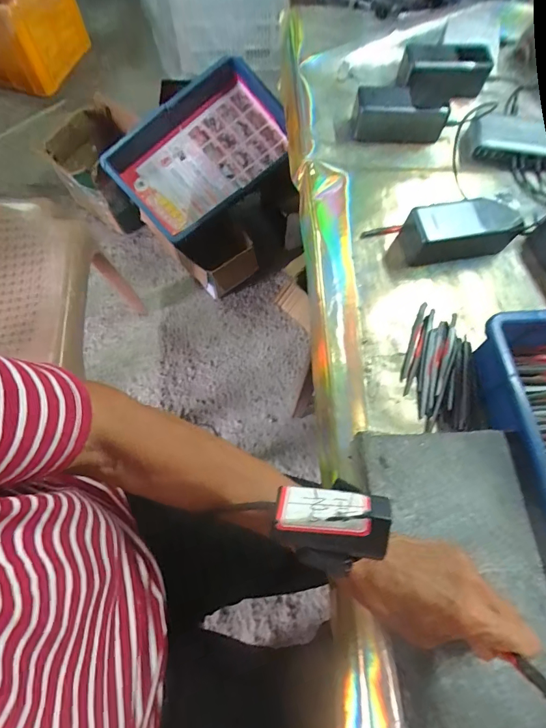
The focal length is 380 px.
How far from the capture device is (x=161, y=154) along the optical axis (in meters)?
0.959

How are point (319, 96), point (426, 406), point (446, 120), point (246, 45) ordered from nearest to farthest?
point (426, 406), point (446, 120), point (319, 96), point (246, 45)

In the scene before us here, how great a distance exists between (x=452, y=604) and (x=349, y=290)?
0.334m

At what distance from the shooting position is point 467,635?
0.732 feet

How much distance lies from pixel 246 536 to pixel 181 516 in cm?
8.0

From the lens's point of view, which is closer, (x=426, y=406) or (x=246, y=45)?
(x=426, y=406)

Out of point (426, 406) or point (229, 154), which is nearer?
point (426, 406)

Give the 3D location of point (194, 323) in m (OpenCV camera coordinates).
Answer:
(-0.213, -0.108, 1.035)

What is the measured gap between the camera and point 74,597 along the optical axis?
0.235 meters

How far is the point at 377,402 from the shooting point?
0.418 m

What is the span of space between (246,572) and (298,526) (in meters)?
0.267

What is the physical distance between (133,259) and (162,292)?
147 millimetres

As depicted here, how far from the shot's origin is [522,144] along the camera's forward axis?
53.5 cm

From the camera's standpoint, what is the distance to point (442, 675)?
0.291 metres

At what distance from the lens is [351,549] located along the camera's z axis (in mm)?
229

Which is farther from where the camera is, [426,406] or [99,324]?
[99,324]

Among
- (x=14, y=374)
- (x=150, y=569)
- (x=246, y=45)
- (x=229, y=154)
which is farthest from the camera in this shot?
(x=246, y=45)

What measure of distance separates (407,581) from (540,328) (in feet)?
0.964

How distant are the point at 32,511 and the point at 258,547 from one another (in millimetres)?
293

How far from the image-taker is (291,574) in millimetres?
442

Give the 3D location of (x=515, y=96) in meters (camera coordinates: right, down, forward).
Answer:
(0.377, -0.416, 0.594)

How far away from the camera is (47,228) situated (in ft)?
2.135

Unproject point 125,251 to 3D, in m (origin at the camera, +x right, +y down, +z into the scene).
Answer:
(-0.428, -0.328, 1.111)
